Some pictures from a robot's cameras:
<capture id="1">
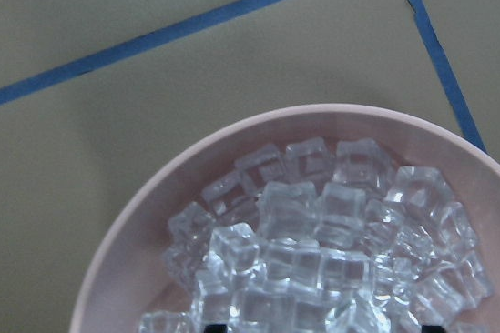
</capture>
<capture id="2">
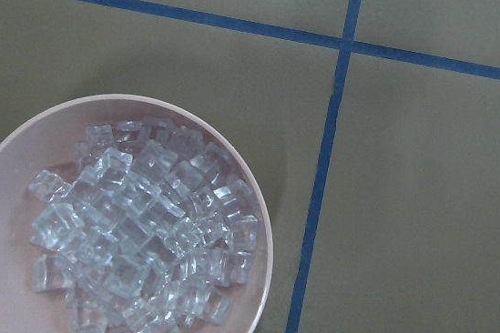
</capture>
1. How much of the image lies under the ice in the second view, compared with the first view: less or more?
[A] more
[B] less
[B] less
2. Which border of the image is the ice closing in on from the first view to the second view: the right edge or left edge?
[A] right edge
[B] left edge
[B] left edge
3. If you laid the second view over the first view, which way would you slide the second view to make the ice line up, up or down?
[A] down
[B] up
[B] up
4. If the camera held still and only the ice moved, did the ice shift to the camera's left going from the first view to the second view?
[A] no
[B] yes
[B] yes
